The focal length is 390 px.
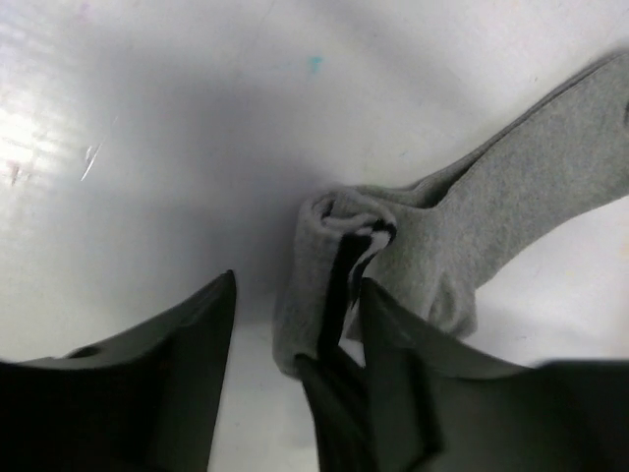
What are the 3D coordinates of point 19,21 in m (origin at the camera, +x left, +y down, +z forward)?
(0.077, -0.057, 0.100)

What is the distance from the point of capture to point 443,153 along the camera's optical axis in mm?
171

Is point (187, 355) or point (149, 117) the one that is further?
point (149, 117)

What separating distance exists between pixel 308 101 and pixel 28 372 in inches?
4.69

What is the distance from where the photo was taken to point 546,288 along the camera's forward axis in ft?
0.823

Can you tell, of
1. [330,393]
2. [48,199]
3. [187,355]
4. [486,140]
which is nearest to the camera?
[187,355]

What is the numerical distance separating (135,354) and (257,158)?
0.283 ft

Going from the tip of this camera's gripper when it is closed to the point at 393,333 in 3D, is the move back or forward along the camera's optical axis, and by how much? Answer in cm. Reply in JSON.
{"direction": "back", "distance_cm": 5.9}

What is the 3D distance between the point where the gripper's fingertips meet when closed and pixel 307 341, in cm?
2.4

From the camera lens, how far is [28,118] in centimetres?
11.0

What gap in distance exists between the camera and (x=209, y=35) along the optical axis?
0.118m

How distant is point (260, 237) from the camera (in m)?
0.156

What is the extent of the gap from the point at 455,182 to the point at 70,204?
157mm

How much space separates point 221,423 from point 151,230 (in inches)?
4.54

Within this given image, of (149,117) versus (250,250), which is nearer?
(149,117)

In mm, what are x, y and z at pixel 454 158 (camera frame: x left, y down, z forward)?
(-64, -36, 174)

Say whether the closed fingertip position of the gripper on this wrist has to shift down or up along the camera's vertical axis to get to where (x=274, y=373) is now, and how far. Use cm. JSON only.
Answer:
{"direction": "down", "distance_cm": 5.1}

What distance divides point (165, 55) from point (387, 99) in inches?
3.18

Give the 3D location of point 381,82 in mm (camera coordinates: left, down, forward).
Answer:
(-26, -59, 145)

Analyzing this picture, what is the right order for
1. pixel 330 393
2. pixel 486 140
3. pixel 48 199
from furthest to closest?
pixel 486 140 → pixel 330 393 → pixel 48 199

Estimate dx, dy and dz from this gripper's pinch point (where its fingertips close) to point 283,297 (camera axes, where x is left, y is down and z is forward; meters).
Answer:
(0.007, 0.009, 0.025)

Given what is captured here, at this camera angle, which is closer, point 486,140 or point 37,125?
point 37,125

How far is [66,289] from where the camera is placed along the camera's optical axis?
13.7 cm

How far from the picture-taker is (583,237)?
240 millimetres

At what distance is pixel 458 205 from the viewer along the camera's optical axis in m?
0.182

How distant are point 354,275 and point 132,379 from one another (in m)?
0.091

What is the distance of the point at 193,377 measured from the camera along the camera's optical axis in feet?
0.321
